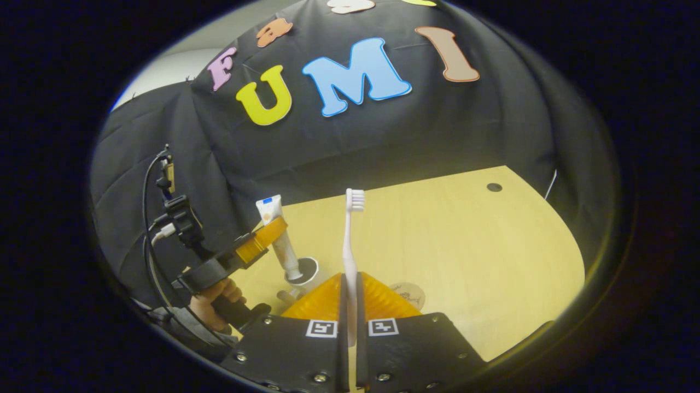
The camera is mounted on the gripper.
further back: the round coaster near (x=408, y=293) or the desk near (x=465, y=245): The desk
sensor-to-point (x=315, y=322) distance: 6.4 centimeters
camera-to-point (x=428, y=107) distance: 48.5 centimeters
point (x=423, y=236) depth value: 42.3 centimeters
point (x=444, y=82) depth estimate: 39.7 centimeters
lens-to-point (x=343, y=163) distance: 74.0 centimeters
point (x=251, y=206) z distance from camera: 104.9 centimeters
point (x=470, y=100) distance from viewpoint: 40.2 centimeters
